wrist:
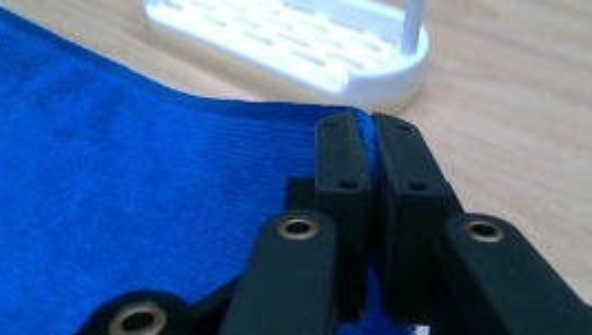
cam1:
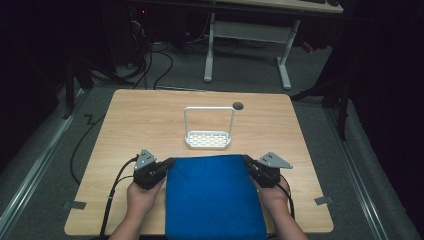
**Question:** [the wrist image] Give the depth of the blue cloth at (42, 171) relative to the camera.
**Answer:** Close to 205 millimetres.

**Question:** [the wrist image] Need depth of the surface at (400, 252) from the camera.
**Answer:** That's 80 millimetres.

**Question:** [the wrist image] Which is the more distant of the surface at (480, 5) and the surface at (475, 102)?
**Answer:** The surface at (480, 5).

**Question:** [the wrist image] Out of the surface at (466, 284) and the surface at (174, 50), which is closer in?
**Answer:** The surface at (466, 284), I think.

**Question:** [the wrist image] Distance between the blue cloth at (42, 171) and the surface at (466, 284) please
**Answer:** I get 190 millimetres.

